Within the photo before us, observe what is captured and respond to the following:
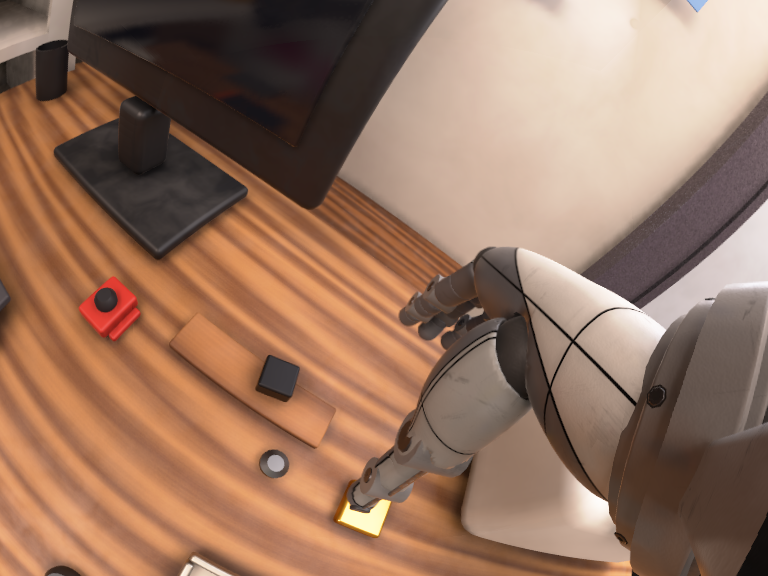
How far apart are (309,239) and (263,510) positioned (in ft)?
1.154

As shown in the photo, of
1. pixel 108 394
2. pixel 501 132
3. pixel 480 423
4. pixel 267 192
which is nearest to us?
pixel 480 423

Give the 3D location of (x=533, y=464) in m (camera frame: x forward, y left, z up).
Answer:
(0.261, -0.148, -0.175)

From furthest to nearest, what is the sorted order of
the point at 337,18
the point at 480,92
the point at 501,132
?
the point at 501,132 → the point at 480,92 → the point at 337,18

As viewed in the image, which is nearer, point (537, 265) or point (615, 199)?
point (537, 265)

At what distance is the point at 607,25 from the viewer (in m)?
0.508

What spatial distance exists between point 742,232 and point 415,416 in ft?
4.277

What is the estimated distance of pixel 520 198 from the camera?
3.069ft

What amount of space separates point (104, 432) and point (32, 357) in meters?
0.112

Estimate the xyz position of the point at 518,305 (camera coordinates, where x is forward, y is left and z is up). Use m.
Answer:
(0.086, -0.038, -0.005)

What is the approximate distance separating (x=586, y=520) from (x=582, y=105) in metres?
0.960

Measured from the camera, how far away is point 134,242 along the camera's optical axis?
29.9cm

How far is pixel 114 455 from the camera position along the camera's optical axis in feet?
0.594

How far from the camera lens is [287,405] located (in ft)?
0.958

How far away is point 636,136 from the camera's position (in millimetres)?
666

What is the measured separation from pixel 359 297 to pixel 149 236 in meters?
0.283

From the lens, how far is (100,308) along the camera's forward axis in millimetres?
222

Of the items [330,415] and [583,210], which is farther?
[583,210]

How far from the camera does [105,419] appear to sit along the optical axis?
0.632 ft

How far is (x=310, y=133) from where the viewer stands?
237 mm

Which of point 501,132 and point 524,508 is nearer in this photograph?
point 524,508

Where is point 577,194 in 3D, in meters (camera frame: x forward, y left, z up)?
(0.853, -0.609, 0.294)

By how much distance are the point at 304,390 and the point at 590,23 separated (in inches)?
41.91
